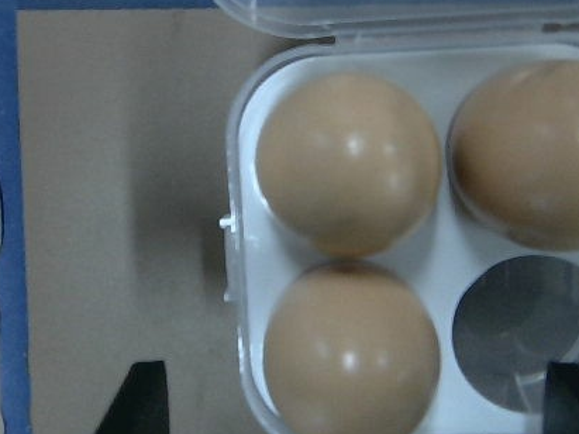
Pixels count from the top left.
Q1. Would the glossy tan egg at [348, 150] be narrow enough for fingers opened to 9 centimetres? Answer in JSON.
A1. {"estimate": true}

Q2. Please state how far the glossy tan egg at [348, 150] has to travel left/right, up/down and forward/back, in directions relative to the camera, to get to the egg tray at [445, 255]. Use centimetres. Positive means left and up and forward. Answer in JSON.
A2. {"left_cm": -2.7, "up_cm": -2.6, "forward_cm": 3.1}

